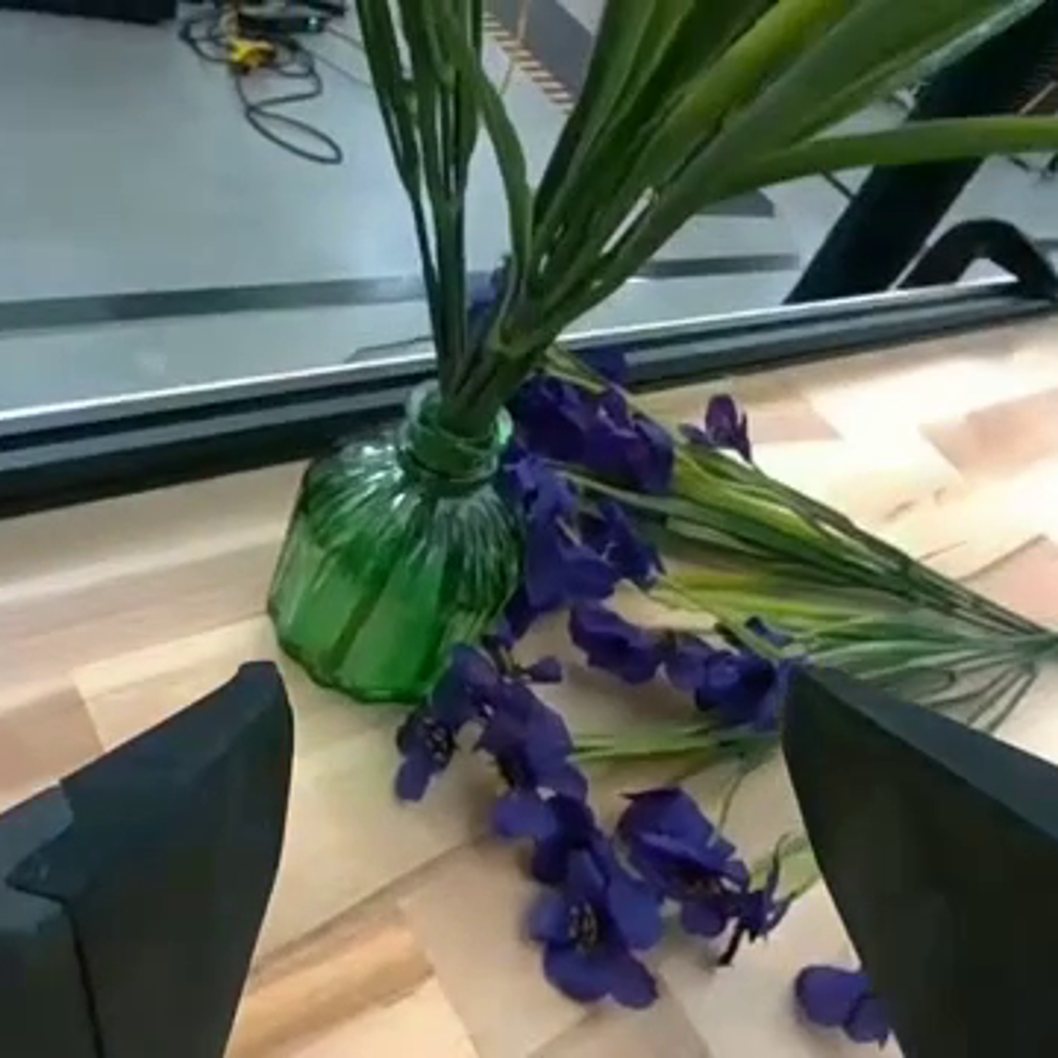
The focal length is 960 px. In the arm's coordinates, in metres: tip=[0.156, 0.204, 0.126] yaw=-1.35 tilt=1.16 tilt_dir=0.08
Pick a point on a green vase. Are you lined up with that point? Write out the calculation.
Green vase: at (401, 553)
Spot straight below the gripper: (323, 1051)
Offset right in the image ≈ -0.001 m
Offset up in the image ≈ 0.097 m
Image right, in the arm's axes = (cos(yaw), sin(yaw)) = (cos(-1.35), sin(-1.35)) = (0.219, -0.976)
Image up, in the arm's axes = (-sin(yaw), cos(yaw)) = (0.976, 0.219)
Move = offset right × image right + offset up × image up = -0.001 × (0.219, -0.976) + 0.097 × (0.976, 0.219) = (0.094, 0.022) m
Target = tip + move = (0.156, 0.204) + (0.094, 0.022) = (0.250, 0.226) m
Distance to move = √(0.094² + 0.022²) = 0.097 m
Lined up (within 0.02 m)? 0.097 ≥ 0.02, so no
